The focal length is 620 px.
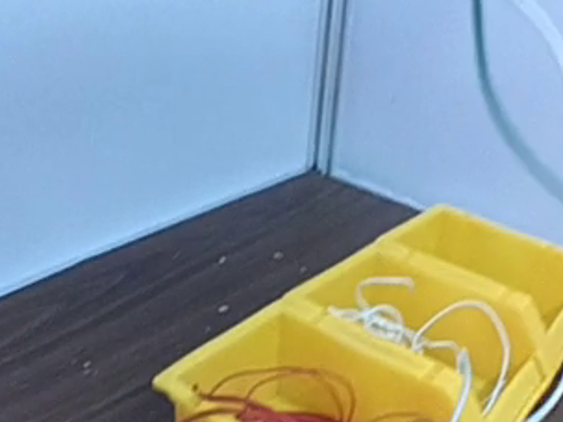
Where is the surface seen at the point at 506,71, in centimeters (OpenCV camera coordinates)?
(26.9, -17.2, 70.7)

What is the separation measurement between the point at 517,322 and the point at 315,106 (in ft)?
1.70

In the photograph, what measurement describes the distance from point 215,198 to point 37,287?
0.27m

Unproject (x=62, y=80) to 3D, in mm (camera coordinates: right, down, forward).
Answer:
(-212, -127, 569)

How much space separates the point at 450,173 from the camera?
79.9 cm

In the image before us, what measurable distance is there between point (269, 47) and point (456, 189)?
306 millimetres

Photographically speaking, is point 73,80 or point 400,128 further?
point 400,128

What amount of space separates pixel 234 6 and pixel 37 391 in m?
0.47

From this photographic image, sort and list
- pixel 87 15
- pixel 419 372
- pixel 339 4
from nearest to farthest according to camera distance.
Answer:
pixel 419 372
pixel 87 15
pixel 339 4

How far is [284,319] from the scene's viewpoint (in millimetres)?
419

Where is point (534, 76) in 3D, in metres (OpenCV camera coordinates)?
(0.296, -0.162, 0.684)

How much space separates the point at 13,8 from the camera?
0.51 m

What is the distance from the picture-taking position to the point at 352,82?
86.2cm

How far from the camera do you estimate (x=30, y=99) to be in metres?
0.55

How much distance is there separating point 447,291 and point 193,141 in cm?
37.6

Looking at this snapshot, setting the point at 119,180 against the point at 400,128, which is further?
the point at 400,128

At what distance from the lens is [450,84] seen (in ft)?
2.50

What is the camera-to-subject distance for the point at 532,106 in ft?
2.29

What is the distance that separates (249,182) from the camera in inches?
31.85

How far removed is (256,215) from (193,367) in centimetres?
38.0

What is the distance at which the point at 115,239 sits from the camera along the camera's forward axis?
0.66 m

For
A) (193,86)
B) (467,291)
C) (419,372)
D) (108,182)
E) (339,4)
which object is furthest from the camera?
(339,4)
